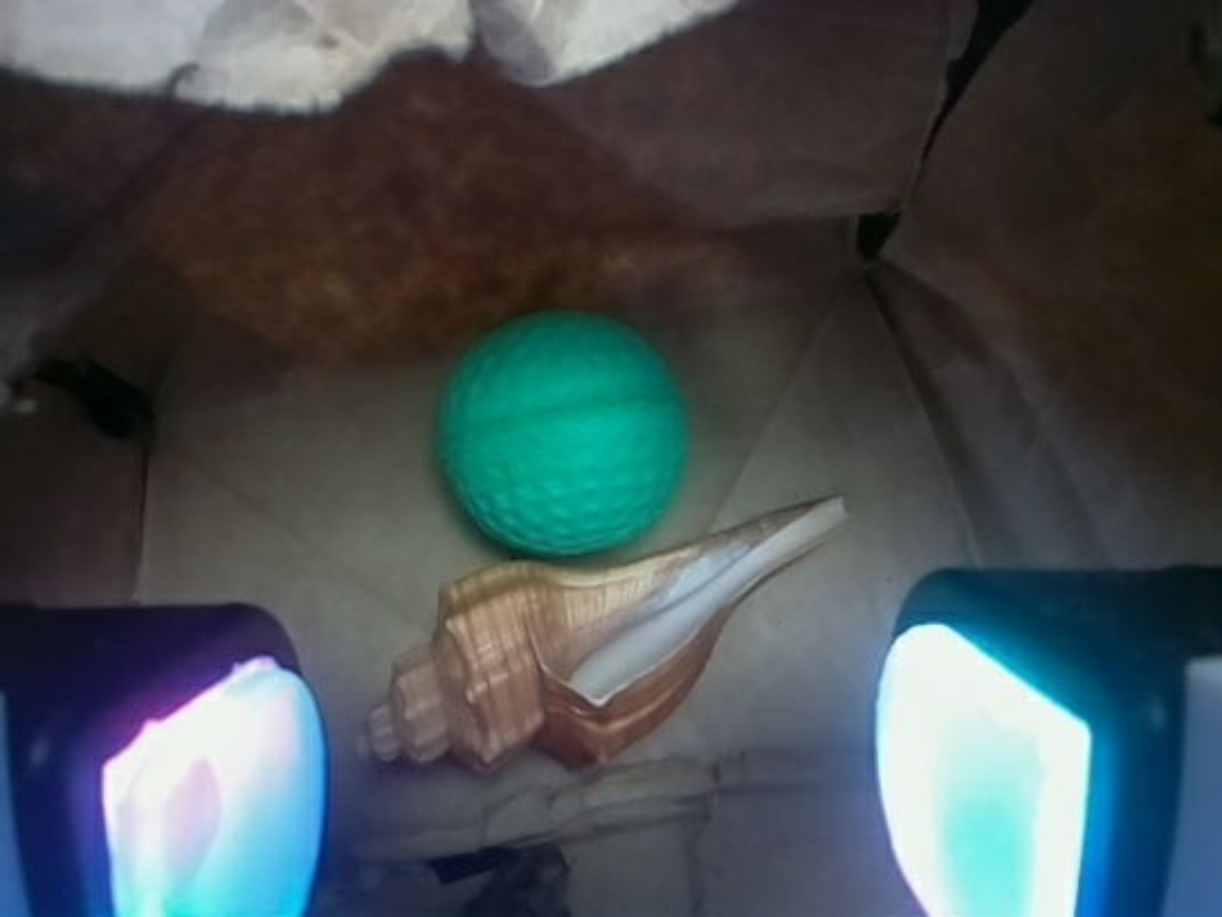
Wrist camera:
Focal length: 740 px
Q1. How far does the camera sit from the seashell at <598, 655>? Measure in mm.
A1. 105 millimetres

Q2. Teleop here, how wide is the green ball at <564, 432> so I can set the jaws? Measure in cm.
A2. 4.0 centimetres

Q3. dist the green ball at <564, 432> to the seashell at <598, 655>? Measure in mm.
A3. 32 millimetres

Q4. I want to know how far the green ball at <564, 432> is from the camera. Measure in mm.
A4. 108 millimetres

